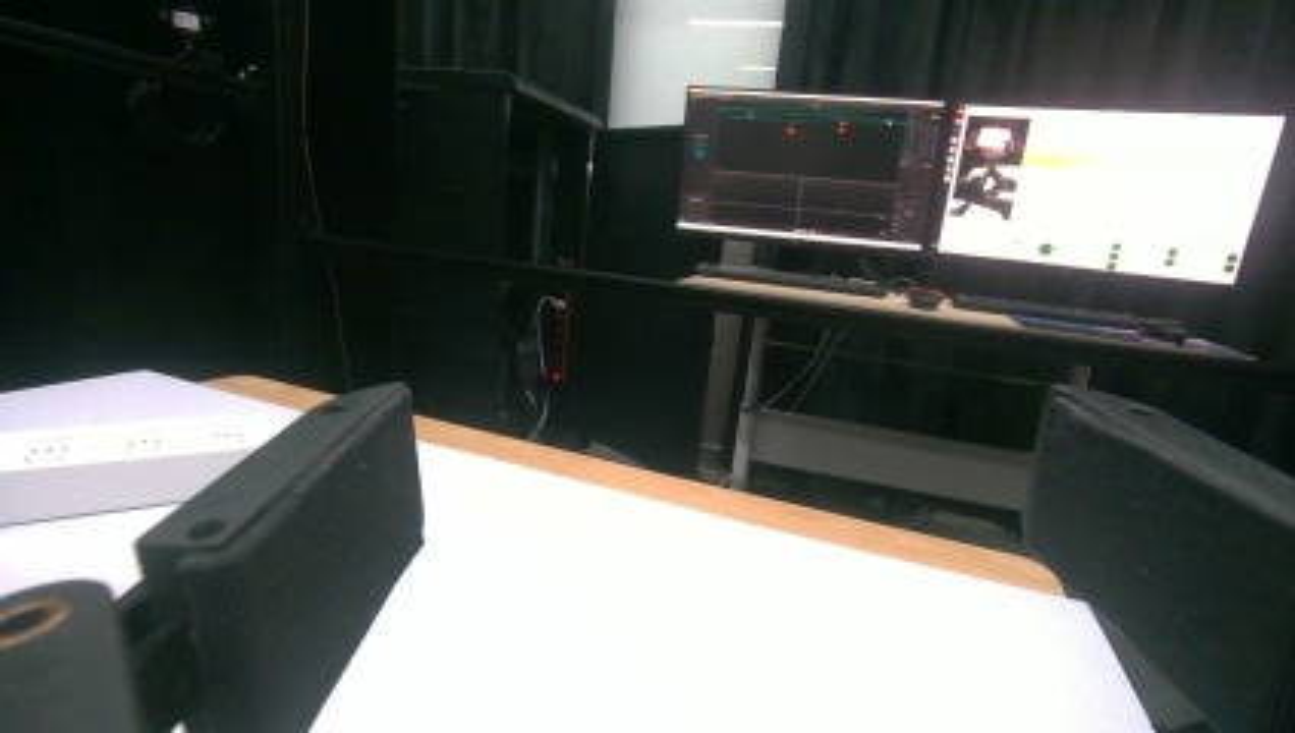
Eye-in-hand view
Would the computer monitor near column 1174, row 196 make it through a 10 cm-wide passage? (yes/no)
no
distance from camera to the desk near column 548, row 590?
34 cm
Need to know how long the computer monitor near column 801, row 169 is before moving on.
66 cm
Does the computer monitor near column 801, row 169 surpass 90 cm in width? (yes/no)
no
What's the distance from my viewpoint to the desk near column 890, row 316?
110 cm
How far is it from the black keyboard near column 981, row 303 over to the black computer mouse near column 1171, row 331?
33 cm
